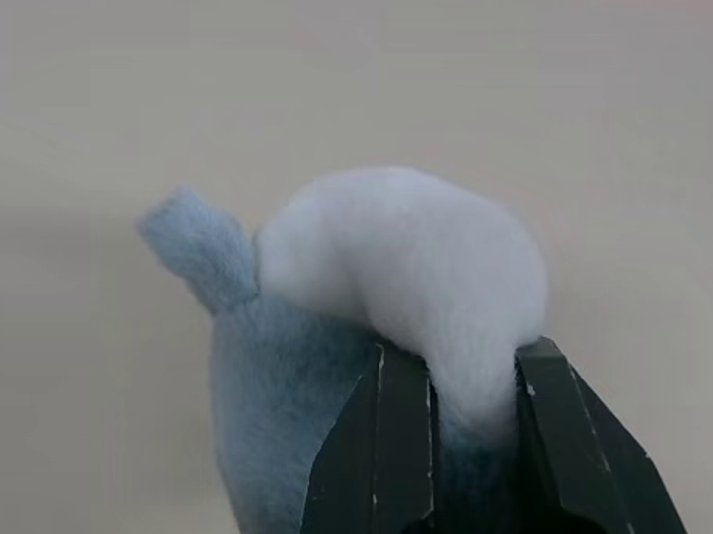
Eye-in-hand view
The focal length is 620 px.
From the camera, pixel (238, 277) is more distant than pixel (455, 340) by 2.1 centimeters.
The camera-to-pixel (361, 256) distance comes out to 8.9 centimeters.
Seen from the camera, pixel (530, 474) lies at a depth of 6.6 centimeters.
